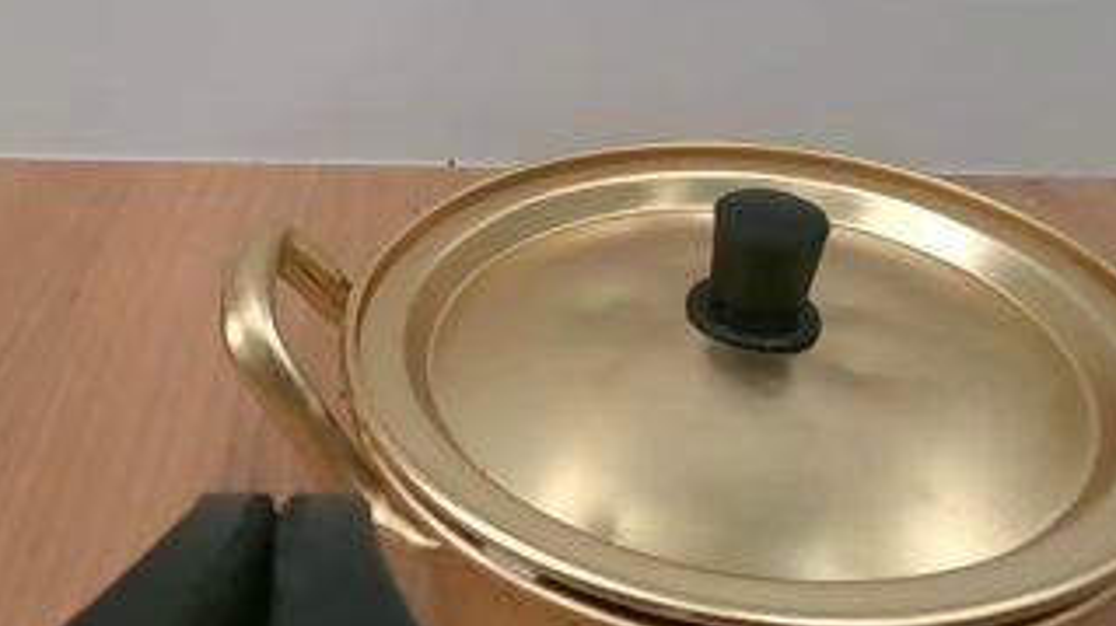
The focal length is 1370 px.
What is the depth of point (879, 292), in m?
0.293
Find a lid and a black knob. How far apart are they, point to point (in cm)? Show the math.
Lid: pixel (844, 403), depth ≈ 25.5 cm
Black knob: pixel (767, 239), depth ≈ 26.2 cm
Gap across the image ≈ 3.3 cm
Depth gap = 26.2 - 25.5 = 0.7 cm
Total distance = √(gap across the image² + depth gap²) = √(3.3² + 0.7²) = 3.4 cm
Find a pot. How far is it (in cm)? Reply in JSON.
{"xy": [750, 449], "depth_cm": 24.4}
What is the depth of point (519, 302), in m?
0.292
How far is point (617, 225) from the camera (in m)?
0.327
